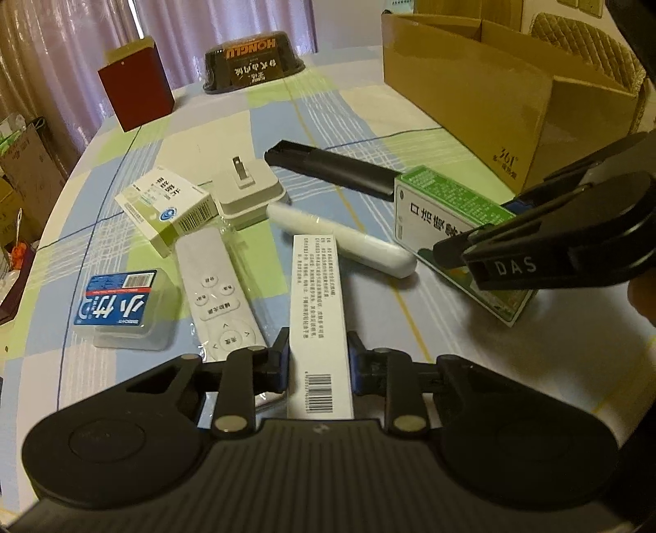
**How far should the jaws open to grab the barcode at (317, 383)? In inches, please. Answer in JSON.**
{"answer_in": 0.4}

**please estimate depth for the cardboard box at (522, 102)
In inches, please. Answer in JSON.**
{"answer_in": 7.7}

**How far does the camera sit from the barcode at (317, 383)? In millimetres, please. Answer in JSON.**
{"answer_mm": 116}

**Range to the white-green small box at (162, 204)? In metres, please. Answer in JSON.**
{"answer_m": 0.262}

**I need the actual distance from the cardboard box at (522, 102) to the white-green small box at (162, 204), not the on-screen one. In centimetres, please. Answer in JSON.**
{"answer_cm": 34.3}

